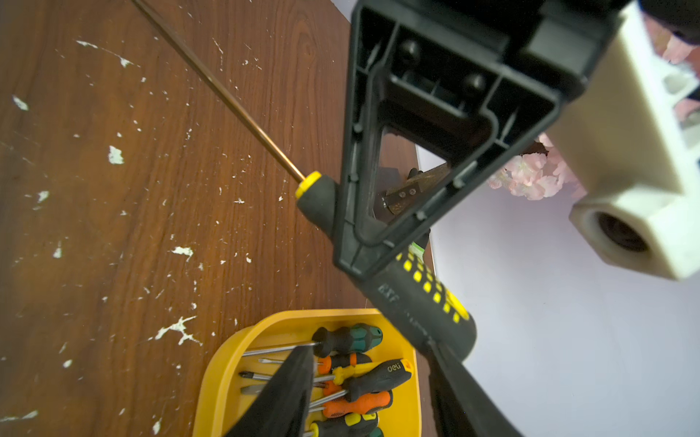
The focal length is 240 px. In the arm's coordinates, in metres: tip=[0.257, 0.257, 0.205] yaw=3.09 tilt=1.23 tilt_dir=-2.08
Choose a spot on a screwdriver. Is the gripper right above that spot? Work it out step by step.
Screwdriver: at (416, 302)
Going straight down, the gripper lands at: (362, 359)
Error right in the image ≈ 0.006 m
Error up in the image ≈ 0.018 m
Image right, in the arm's axes = (cos(yaw), sin(yaw)) = (cos(3.09), sin(3.09)) = (-0.999, 0.052)
Image up, in the arm's axes = (-sin(yaw), cos(yaw)) = (-0.052, -0.999)
Move = error right × image right + error up × image up = 0.006 × (-0.999, 0.052) + 0.018 × (-0.052, -0.999) = (-0.007, -0.018) m
Goal = tip + move = (0.257, 0.257) + (-0.007, -0.018) = (0.250, 0.239) m
Length of the move = √((-0.007)² + (-0.018)²) = 0.019 m
Lined up (within 0.02 m)? 0.019 < 0.02, so yes
